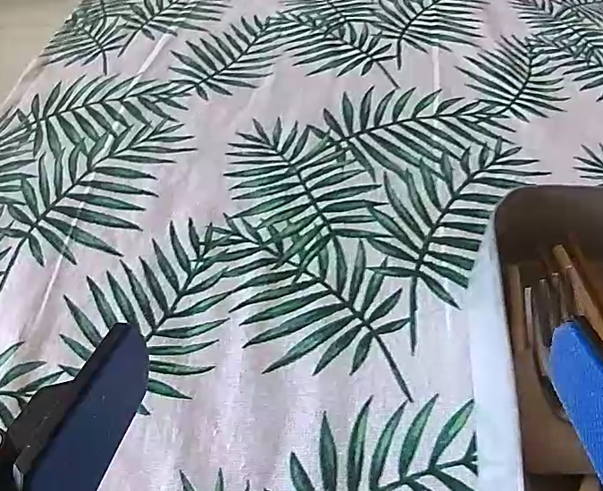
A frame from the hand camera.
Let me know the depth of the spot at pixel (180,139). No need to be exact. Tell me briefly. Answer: About 31 cm.
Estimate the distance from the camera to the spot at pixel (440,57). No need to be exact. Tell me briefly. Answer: Approximately 36 cm.
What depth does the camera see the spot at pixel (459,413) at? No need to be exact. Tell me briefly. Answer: 21 cm from the camera.
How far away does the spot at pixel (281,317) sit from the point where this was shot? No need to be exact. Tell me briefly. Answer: 24 cm or so.
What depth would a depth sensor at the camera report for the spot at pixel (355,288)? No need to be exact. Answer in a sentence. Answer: The spot at pixel (355,288) sits about 25 cm away.
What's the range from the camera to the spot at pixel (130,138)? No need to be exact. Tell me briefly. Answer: 32 cm.
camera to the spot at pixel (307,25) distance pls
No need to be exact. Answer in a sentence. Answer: I'd say 39 cm.
